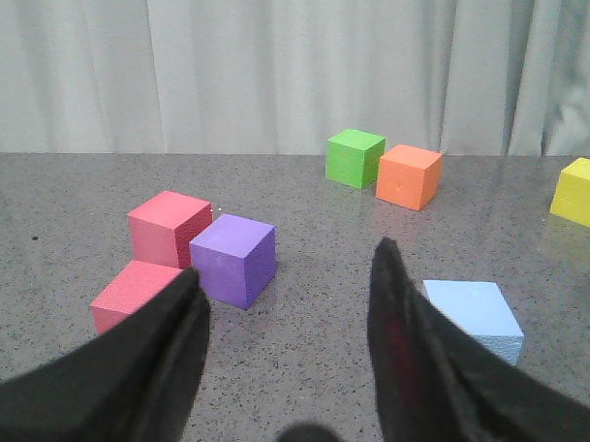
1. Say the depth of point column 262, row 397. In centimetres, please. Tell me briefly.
About 37.5 cm from the camera.
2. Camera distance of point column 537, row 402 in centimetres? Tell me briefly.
Looks like 6.8 cm.
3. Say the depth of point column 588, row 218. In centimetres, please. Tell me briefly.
57.4 cm from the camera.
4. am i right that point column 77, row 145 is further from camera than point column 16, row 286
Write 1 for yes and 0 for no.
1
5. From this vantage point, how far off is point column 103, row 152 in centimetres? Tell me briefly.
I'd say 78.2 cm.
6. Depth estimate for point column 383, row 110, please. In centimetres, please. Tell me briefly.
The camera is 73.6 cm from point column 383, row 110.
